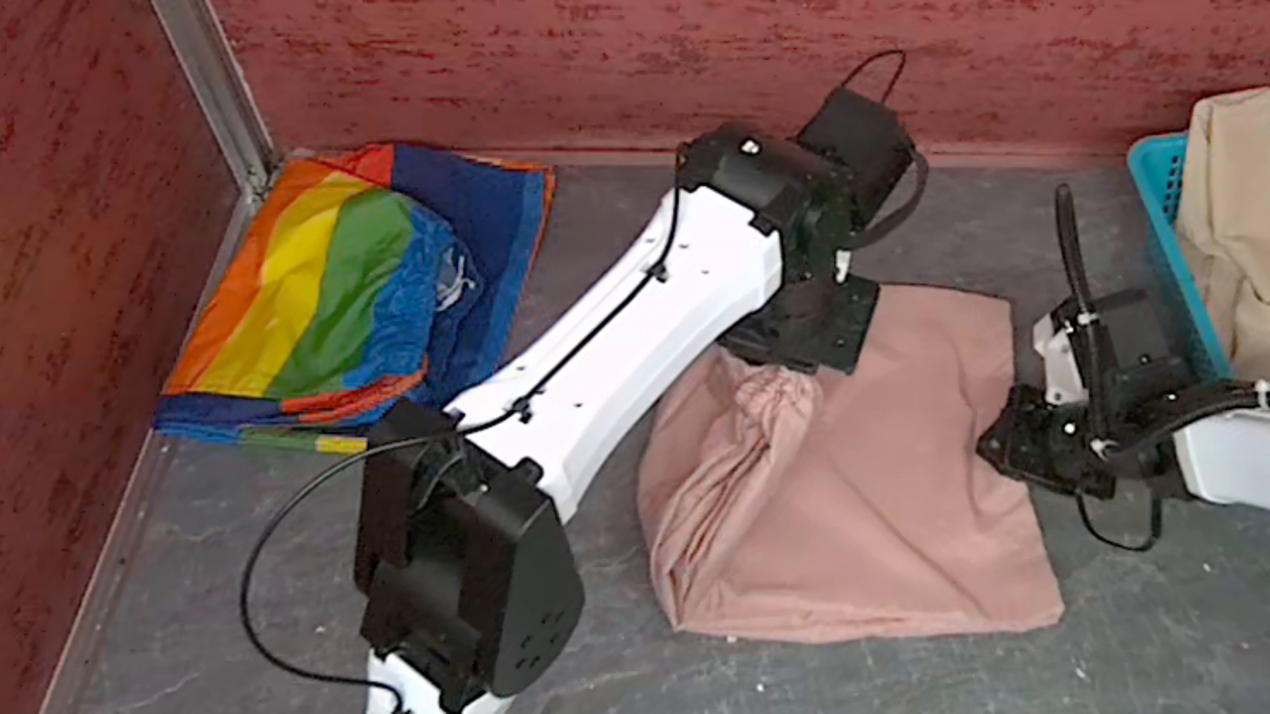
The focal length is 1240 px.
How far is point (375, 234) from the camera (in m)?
1.099
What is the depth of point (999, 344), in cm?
108.2
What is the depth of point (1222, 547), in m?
0.979
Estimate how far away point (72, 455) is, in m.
0.976
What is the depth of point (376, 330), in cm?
106.6
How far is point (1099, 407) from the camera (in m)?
0.806
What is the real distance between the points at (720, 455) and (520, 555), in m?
0.382
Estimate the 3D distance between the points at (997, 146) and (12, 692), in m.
0.976
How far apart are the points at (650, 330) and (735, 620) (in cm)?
41.1
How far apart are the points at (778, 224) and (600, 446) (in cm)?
14.1
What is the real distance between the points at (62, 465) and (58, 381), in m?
0.067
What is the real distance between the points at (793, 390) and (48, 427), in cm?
57.1
